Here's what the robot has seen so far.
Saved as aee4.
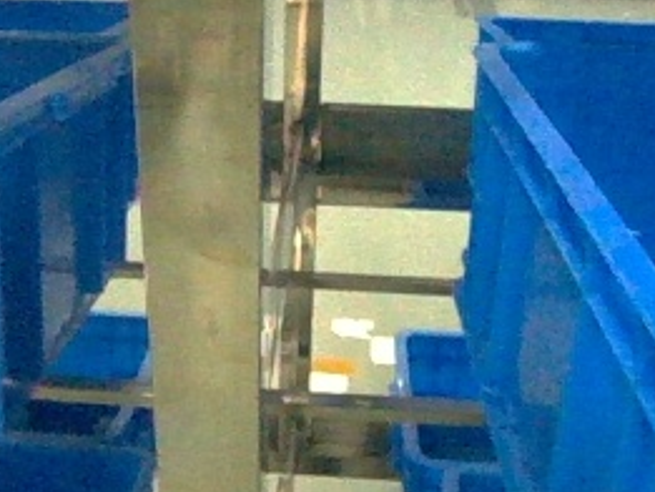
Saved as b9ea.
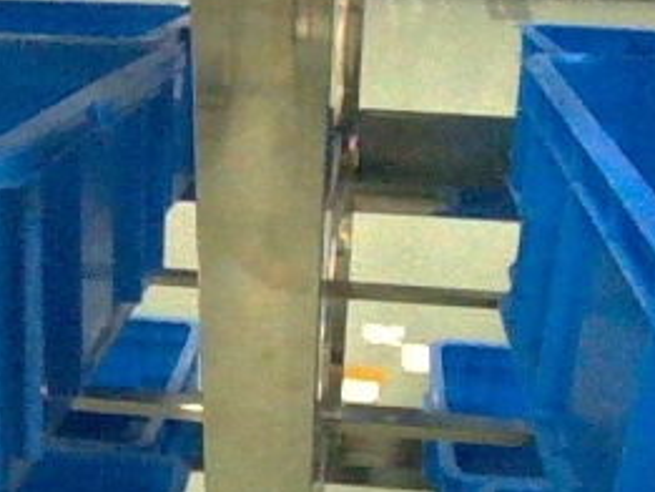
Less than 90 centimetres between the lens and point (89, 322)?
yep
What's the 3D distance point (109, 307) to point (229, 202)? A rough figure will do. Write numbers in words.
thirty-three centimetres
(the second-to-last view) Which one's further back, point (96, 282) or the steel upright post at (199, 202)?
point (96, 282)
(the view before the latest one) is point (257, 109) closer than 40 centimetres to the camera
yep
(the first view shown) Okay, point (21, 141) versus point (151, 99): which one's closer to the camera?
point (151, 99)
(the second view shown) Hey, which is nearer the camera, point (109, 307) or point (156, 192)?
point (109, 307)
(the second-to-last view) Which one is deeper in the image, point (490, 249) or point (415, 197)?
point (415, 197)
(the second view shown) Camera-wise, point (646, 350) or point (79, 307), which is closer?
point (646, 350)
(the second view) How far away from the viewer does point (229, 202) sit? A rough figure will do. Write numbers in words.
twenty-nine centimetres
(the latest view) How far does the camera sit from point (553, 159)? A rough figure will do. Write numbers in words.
fifty-three centimetres
